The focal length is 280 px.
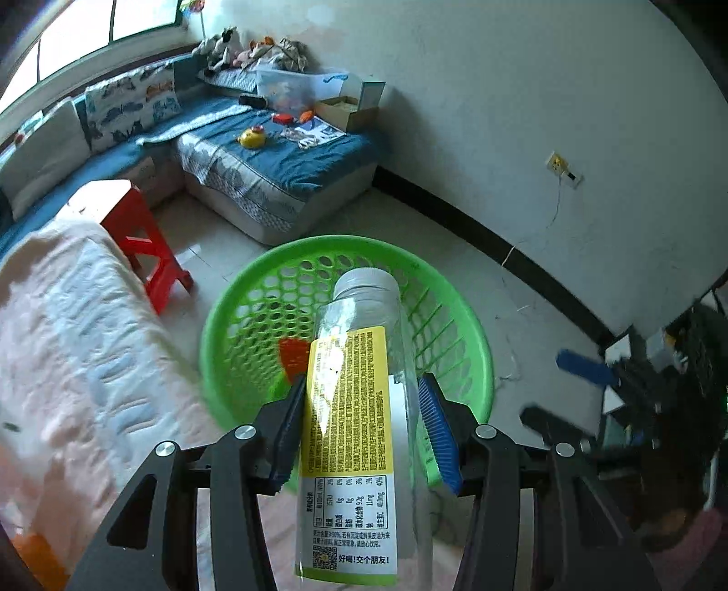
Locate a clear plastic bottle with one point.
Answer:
[359, 436]

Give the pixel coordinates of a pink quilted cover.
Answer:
(77, 363)

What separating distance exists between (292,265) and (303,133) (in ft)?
3.273

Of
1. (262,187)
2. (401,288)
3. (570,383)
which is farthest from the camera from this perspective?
(570,383)

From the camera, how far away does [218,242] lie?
1.028 meters

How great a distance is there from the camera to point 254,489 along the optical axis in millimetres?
63

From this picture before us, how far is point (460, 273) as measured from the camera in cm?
122.8

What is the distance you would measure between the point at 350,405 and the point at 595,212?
1.414 meters

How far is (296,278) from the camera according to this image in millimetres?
303

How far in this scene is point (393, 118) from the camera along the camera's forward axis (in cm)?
114.3

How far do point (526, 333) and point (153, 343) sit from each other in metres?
1.328

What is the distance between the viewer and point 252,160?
840mm

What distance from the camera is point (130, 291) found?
196 mm

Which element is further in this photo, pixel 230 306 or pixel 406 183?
pixel 406 183

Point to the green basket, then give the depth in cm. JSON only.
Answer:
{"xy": [255, 313], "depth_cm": 26.9}

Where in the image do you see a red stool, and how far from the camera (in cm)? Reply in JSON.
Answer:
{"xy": [145, 240], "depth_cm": 68.0}

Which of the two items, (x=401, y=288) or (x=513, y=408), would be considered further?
(x=513, y=408)

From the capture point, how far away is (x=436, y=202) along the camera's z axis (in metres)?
1.339

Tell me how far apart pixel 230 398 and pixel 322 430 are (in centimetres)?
13.8

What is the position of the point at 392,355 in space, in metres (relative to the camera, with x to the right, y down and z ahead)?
(0.011, 0.018, 0.104)

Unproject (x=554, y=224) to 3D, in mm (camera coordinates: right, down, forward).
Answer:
(906, -400, 1061)
